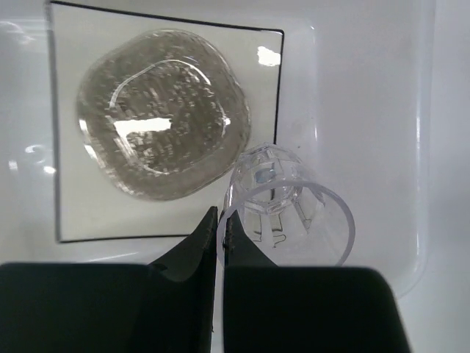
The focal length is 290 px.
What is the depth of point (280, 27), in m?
0.298
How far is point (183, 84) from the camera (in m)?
0.274
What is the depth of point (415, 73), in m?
0.368
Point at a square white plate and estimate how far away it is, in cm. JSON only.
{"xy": [73, 198], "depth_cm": 27.7}
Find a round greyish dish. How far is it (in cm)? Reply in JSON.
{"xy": [161, 121], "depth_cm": 27.5}
